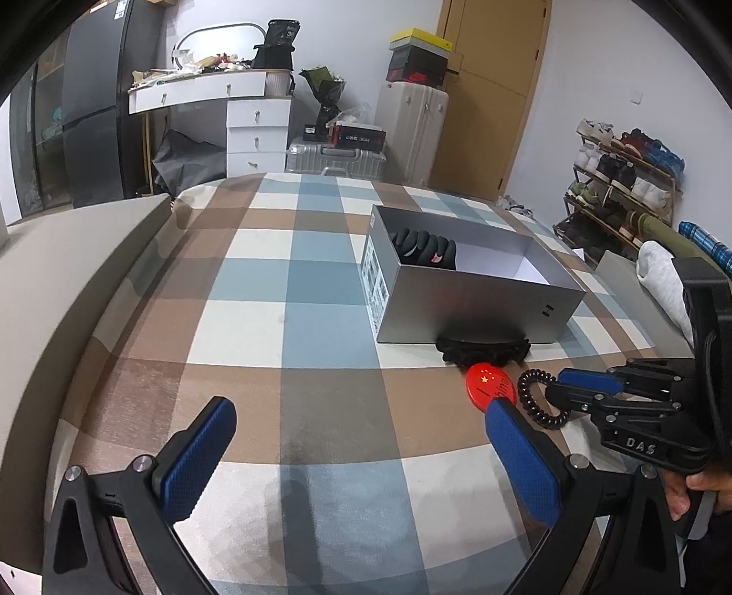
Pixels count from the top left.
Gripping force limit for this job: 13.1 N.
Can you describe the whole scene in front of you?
A checked cloth covers a wide surface, with an open box and a few small items on it, and a second gripper reaches in from the right. Behind it are a white dressing table, suitcases, a door and a rack of shoes against the wall.
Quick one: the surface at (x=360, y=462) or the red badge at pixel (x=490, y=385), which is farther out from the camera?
the red badge at pixel (x=490, y=385)
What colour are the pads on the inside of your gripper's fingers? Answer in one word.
Blue
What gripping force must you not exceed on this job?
13.1 N
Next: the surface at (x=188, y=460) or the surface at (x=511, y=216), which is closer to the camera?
the surface at (x=188, y=460)
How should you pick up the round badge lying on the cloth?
Grip it gently by its edges.
